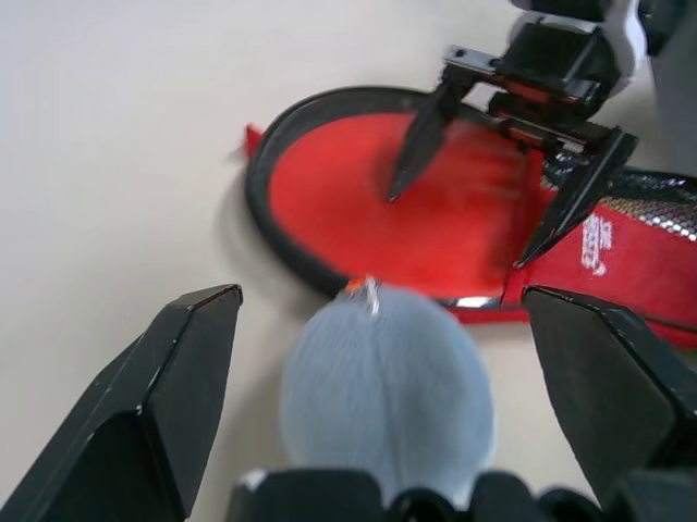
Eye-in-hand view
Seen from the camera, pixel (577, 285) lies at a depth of 0.20 m.
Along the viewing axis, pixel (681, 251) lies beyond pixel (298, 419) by 0.08 m.
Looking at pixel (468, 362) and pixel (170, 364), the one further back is pixel (468, 362).
